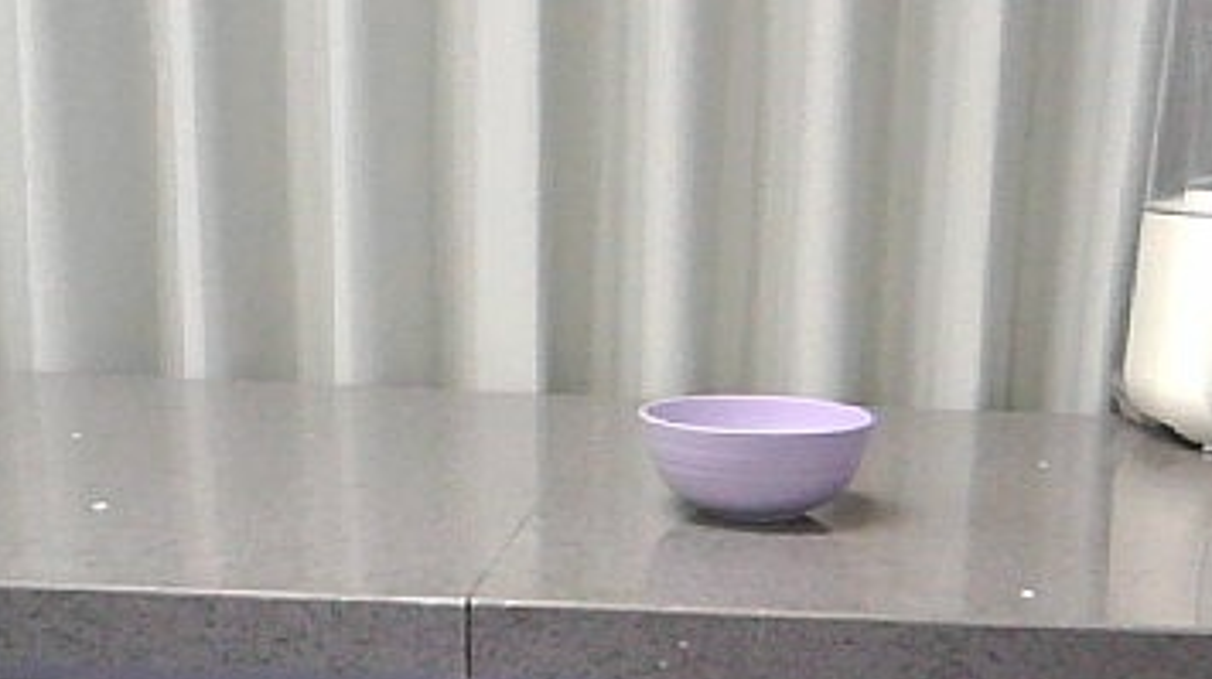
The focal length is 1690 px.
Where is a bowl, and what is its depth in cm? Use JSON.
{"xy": [739, 455], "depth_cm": 89.4}
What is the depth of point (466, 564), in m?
0.83
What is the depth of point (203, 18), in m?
1.32
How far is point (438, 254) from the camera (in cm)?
139.6
